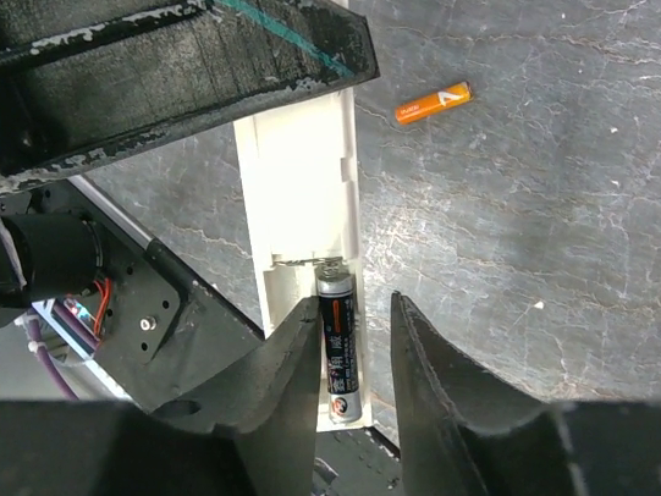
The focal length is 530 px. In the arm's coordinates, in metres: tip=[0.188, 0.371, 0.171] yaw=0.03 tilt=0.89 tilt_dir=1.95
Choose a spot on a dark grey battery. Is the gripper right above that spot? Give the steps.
Dark grey battery: pixel (335, 286)
Where the gripper would land: (355, 306)
Offset right in the image ≈ -0.001 m
Offset up in the image ≈ 0.007 m
Image right, in the arm's axes = (cos(yaw), sin(yaw)) = (cos(0.03), sin(0.03)) = (1.000, 0.030)
Image up, in the arm's axes = (-sin(yaw), cos(yaw)) = (-0.030, 1.000)
Move = offset right × image right + offset up × image up = -0.001 × (1.000, 0.030) + 0.007 × (-0.030, 1.000) = (-0.001, 0.007) m
Goal = tip + move = (0.188, 0.371) + (-0.001, 0.007) = (0.187, 0.378) m
Distance to move = √((-0.001)² + 0.007²) = 0.007 m
Lined up (within 0.02 m)? 0.007 < 0.02, so yes
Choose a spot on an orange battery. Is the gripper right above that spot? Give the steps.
Orange battery: pixel (447, 98)
Where the gripper would land: (355, 306)
Offset right in the image ≈ -0.010 m, ignoring height (the point only appears right of the landing spot because of the viewpoint)
Offset up in the image ≈ 0.087 m
Image right, in the arm's axes = (cos(yaw), sin(yaw)) = (cos(0.03), sin(0.03)) = (1.000, 0.030)
Image up, in the arm's axes = (-sin(yaw), cos(yaw)) = (-0.030, 1.000)
Move = offset right × image right + offset up × image up = -0.010 × (1.000, 0.030) + 0.087 × (-0.030, 1.000) = (-0.013, 0.087) m
Goal = tip + move = (0.188, 0.371) + (-0.013, 0.087) = (0.175, 0.458) m
Distance to move = √((-0.013)² + 0.087²) = 0.088 m
Lined up (within 0.02 m)? 0.088 ≥ 0.02, so no
